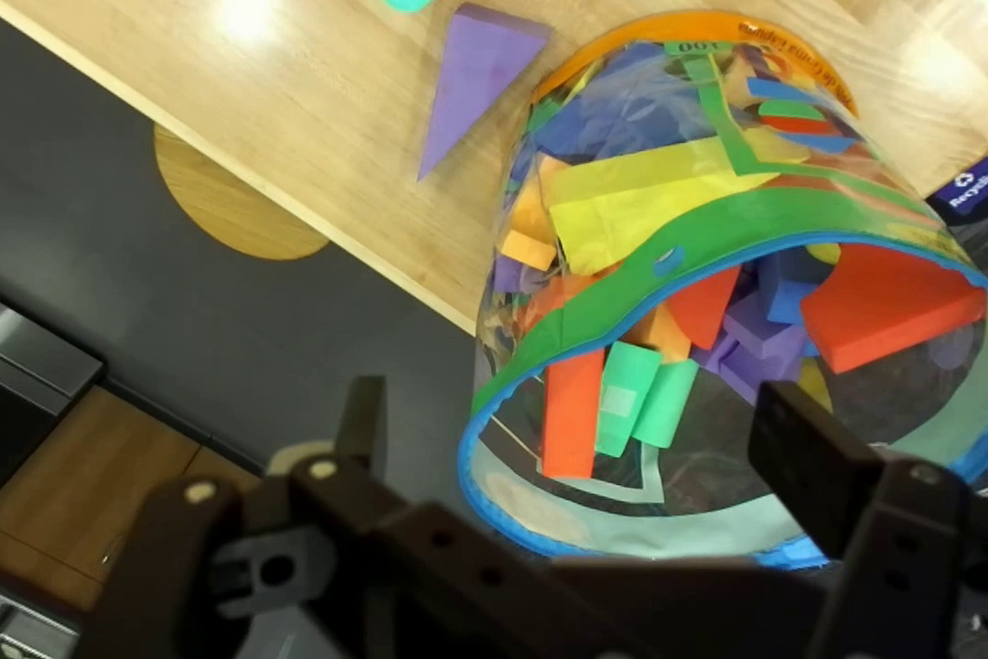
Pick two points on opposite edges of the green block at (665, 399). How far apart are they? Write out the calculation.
True size: about 7.0 cm
Opposite edges: (649, 443), (680, 361)
Apparent size = sqrt((680 - 649)^2 + (443 - 361)^2) = 88 px
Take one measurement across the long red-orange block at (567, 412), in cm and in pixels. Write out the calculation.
True size: about 3.8 cm
Opposite edges: (545, 412), (597, 414)
Apparent size = sqrt((597 - 545)^2 + (414 - 412)^2) = 52 px
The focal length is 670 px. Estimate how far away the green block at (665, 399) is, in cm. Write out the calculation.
Depth = focal length * true size / apparent size = 670 * 7.0 / 88 = 53.3 cm
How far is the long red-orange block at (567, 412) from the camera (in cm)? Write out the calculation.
Depth = focal length * true size / apparent size = 670 * 3.8 / 52 = 49.0 cm
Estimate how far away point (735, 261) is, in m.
0.29
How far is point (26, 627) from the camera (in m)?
2.26
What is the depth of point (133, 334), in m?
2.53
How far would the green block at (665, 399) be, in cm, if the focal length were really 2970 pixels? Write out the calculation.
Depth = focal length * true size / apparent size = 2970 * 7.0 / 88 = 236.2 cm
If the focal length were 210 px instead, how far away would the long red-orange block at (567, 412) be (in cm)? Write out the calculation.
Depth = focal length * true size / apparent size = 210 * 3.8 / 52 = 15.3 cm
